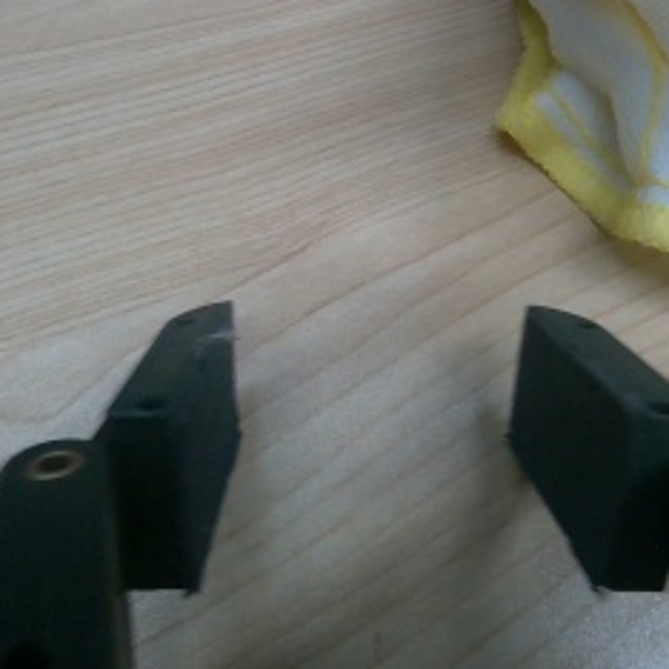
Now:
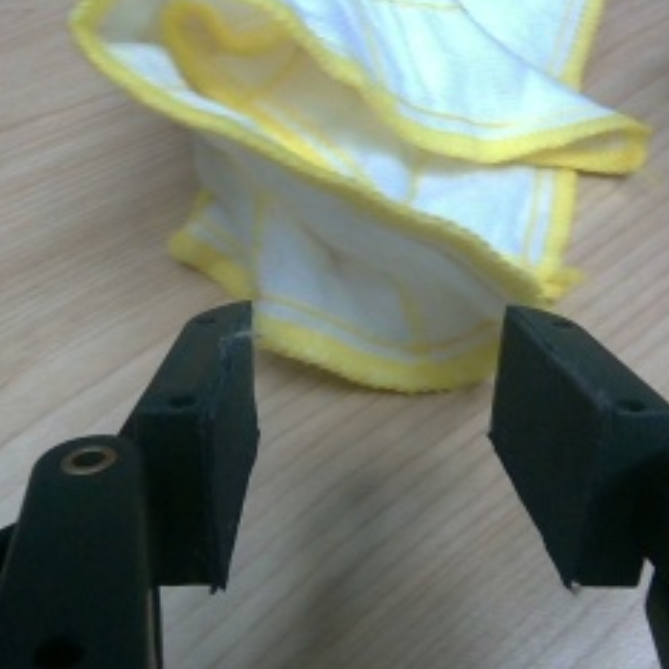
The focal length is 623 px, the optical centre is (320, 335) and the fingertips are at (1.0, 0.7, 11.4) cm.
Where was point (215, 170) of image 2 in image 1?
[586, 30]
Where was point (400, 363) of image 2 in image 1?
out of view
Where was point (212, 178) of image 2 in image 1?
[576, 42]
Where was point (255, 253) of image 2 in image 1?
[650, 130]
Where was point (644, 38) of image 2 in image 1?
out of view
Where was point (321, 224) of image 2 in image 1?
out of view
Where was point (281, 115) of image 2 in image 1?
out of view
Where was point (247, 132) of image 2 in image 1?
out of view
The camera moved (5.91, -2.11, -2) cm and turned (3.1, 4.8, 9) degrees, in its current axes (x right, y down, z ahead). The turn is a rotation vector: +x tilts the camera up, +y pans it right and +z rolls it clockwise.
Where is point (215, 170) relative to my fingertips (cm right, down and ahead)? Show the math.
Same point in image 1: (586, 30)
Lens distortion: small
Corrected for the turn = (586, 30) rotated by (-3.1, -4.8, -9) degrees = (476, 47)
Parallax in x = 476 - 215 = 261 px
Pixels from centre = 476 - 320 = 156 px
Depth = (focal length × move right - pixels from centre × move ahead) / parallax = (623 × 5.91 - 156 × (-2)) / 261 = (3681.93 - (-312)) / 261 = 3993.93 / 261 = 15.3 cm
Right of the camera = (x - centre x) × depth / focal length = (215 - 320) × 15.3 / 623 = -2.6 cm
Down from the camera = (y - centre y) × depth / focal length = (170 - 335) × 15.3 / 623 = -4.1 cm
Offset = (right, down, depth) - fingertips = (-2.6, -4.1, 15.3) - (1.0, 0.7, 11.4) = (-3.6, -4.8, 3.9) cm
Would the fingertips close on that exact spot? no
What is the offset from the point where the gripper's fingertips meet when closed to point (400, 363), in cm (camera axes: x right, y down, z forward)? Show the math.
Same point in image 1: out of view, so can't triangulate
Depth by eye ≈ 14.4 cm
Right of the camera = (x - centre x) × depth / focal length = (400 - 320) × 14.4 / 623 = 1.8 cm
Down from the camera = (y - centre y) × depth / focal length = (363 - 335) × 14.4 / 623 = 0.6 cm
Offset = (right, down, depth) - fingertips = (1.8, 0.6, 14.4) - (1.0, 0.7, 11.4) = (0.8, -0.1, 3.0) cm
Would the fingertips close on that exact spot? no
